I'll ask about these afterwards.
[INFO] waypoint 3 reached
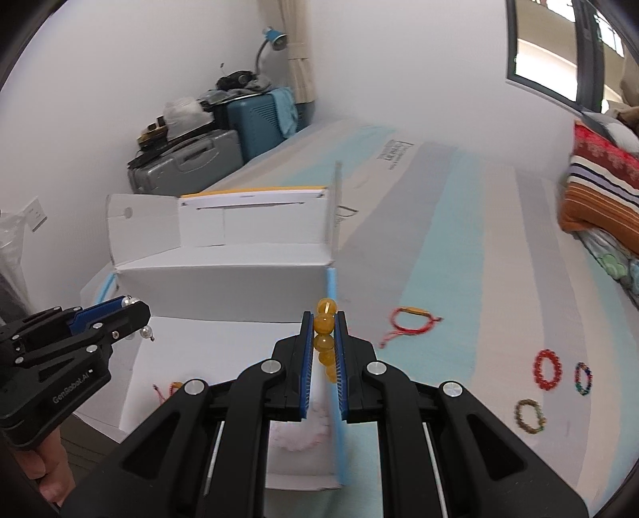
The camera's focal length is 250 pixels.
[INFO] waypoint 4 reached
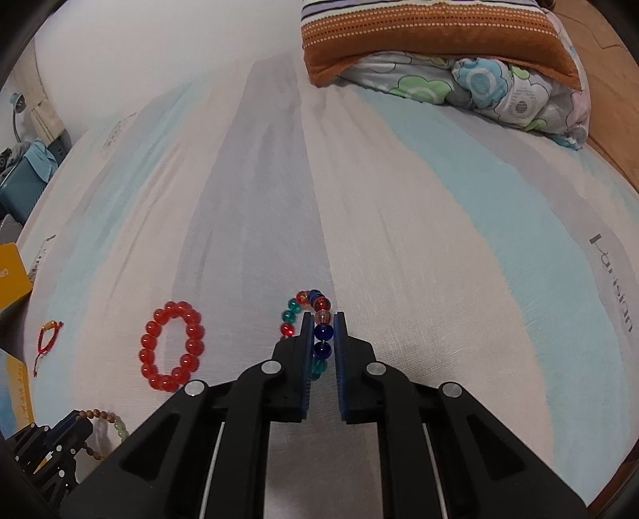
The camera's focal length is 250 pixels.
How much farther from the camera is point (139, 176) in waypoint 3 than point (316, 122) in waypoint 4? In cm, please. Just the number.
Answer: 25.4
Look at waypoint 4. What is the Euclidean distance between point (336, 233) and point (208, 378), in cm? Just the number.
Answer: 16.4
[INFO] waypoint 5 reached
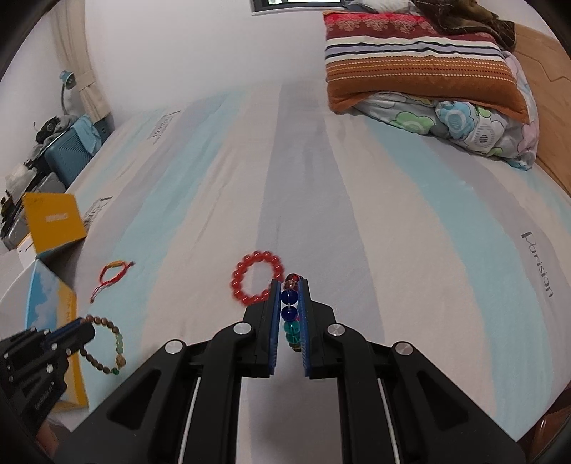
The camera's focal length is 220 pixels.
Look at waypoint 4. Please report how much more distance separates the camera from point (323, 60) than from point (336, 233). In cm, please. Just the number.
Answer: 22.4
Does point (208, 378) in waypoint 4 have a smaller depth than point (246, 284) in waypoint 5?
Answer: Yes
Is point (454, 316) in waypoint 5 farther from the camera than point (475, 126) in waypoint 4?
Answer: No
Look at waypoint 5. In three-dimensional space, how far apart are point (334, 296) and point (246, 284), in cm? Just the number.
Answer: 11.0
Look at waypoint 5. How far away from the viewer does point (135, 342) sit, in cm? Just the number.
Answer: 21.1
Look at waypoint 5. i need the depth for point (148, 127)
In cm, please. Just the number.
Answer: 77.9
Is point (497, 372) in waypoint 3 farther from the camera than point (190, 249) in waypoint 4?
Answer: Yes
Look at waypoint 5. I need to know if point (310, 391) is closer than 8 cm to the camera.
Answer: No
